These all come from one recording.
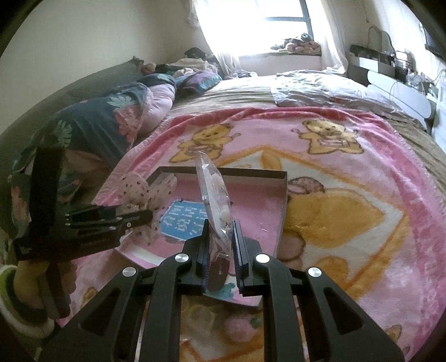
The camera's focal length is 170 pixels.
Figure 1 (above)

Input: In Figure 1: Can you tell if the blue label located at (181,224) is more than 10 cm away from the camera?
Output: Yes
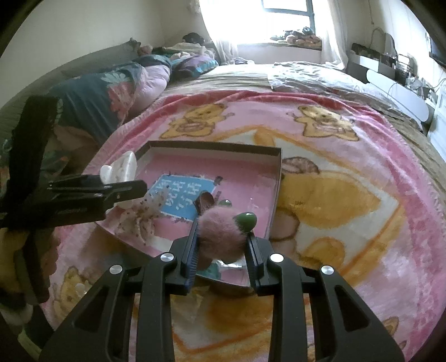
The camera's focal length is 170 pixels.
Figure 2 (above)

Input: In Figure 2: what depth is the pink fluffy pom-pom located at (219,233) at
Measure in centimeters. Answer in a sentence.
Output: The pink fluffy pom-pom located at (219,233) appears at a camera distance of 10.0 cm.
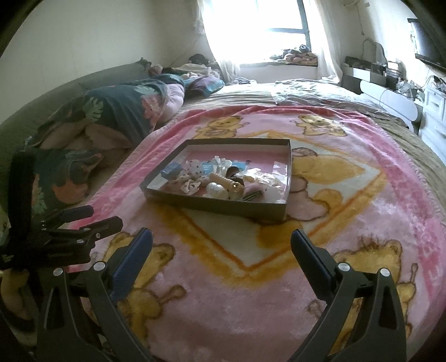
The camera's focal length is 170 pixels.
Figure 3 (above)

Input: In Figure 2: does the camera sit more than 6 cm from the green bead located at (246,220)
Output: Yes
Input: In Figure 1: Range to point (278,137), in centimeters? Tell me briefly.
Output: Measured from the camera, point (278,137) is 44.9 cm away.
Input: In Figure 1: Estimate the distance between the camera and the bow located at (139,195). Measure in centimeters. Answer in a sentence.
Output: Seen from the camera, the bow located at (139,195) lies at a depth of 20.7 cm.
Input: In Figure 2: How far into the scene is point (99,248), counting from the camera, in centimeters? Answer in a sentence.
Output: Seen from the camera, point (99,248) lies at a depth of 22.2 cm.
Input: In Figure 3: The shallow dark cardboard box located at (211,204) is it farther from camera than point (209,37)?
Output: No
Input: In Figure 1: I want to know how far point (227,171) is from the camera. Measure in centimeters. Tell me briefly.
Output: In camera coordinates, point (227,171) has a depth of 34.1 cm.
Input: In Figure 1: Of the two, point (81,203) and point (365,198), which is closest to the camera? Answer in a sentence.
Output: Of point (81,203) and point (365,198), the lower depth value goes to point (365,198).
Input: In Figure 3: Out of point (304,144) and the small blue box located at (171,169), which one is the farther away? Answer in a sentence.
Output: Between point (304,144) and the small blue box located at (171,169), the object deeper in the scene is point (304,144).
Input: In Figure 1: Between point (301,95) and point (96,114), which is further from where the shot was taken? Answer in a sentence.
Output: Of point (96,114) and point (301,95), the one with the larger depth is point (301,95).
